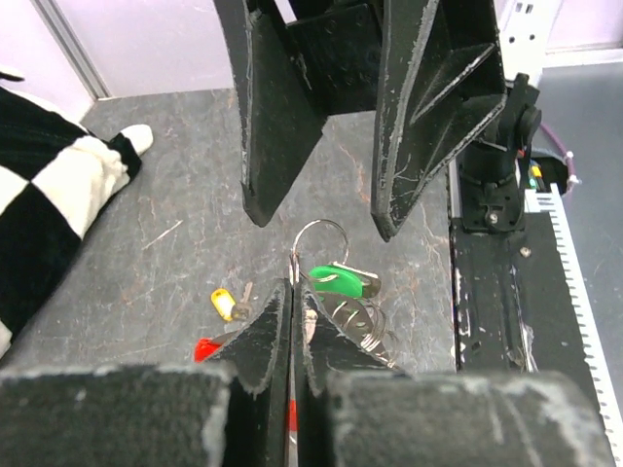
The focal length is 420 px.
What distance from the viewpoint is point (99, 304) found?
0.53 metres

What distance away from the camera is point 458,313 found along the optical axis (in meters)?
0.45

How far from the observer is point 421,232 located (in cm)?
52.6

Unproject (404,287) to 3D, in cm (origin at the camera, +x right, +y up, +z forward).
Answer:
(10.5, -6.1, 48.1)

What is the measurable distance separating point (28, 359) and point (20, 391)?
58.4 cm

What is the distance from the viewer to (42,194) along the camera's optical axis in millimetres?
518

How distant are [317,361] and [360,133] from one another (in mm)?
620

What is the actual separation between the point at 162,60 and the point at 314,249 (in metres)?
0.57

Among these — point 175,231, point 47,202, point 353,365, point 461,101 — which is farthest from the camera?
point 175,231

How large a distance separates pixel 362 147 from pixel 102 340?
445 millimetres

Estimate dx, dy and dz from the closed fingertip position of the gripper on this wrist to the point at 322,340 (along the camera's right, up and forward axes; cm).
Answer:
(0.9, -0.4, -5.7)

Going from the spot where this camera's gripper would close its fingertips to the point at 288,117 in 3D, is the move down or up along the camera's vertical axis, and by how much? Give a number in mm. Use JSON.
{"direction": "up", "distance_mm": 71}

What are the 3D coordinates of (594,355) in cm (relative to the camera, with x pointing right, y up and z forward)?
(26.6, -11.5, 40.1)

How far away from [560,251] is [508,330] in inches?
4.71

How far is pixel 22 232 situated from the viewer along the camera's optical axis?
1.612 ft

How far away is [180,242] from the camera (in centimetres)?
58.0

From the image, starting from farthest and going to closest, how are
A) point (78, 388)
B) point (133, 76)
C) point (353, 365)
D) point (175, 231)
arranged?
point (133, 76)
point (175, 231)
point (353, 365)
point (78, 388)

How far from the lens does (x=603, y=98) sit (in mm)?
627

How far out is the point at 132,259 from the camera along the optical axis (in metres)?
0.57

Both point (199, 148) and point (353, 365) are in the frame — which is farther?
point (199, 148)

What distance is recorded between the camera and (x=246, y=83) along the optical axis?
0.557 feet

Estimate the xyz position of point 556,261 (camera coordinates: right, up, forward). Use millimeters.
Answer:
(269, -30, 468)

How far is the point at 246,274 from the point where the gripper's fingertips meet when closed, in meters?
0.39

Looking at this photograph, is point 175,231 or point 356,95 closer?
point 356,95

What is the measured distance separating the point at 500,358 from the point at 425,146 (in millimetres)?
335

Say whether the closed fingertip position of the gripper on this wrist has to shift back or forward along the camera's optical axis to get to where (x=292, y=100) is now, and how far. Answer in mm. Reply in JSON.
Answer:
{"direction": "forward", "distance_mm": 39}
